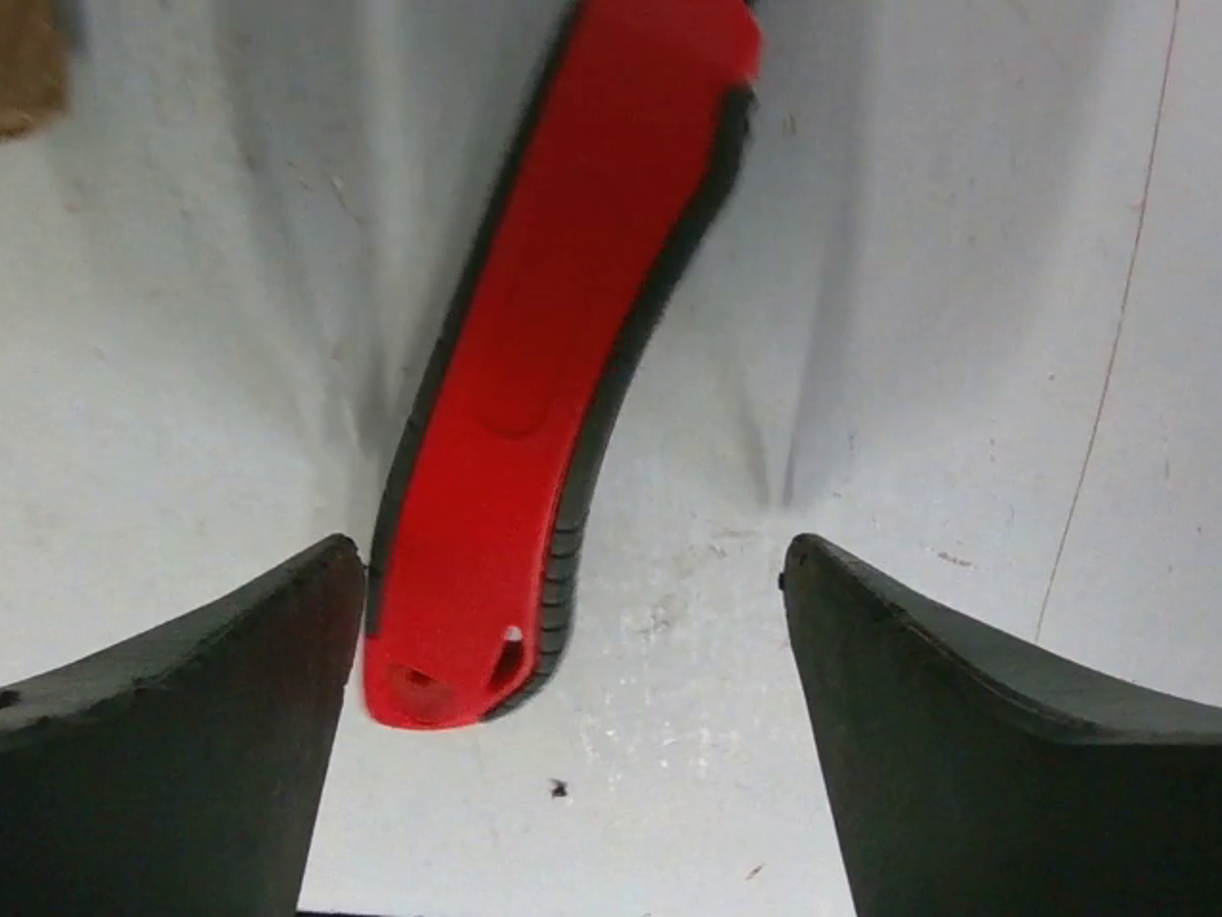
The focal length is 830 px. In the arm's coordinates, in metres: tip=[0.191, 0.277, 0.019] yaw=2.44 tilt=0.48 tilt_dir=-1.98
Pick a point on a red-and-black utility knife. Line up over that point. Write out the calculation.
Red-and-black utility knife: at (631, 138)
Spot straight below the gripper: (574, 542)
Gap right in the picture ≈ 0.010 m
Gap up in the picture ≈ 0.072 m
Picture right, in the arm's axes = (cos(yaw), sin(yaw)) = (cos(2.44), sin(2.44)) = (-0.764, 0.645)
Picture up, in the arm's axes = (-sin(yaw), cos(yaw)) = (-0.645, -0.764)
Move = gap right * picture right + gap up * picture up = 0.010 * (-0.764, 0.645) + 0.072 * (-0.645, -0.764) = (-0.054, -0.049) m
Target = tip + move = (0.191, 0.277) + (-0.054, -0.049) = (0.137, 0.228) m
Distance to move = sqrt((-0.054)^2 + (-0.049)^2) = 0.073 m
Already lined up (within 0.02 m)? 0.073 >= 0.02, so no
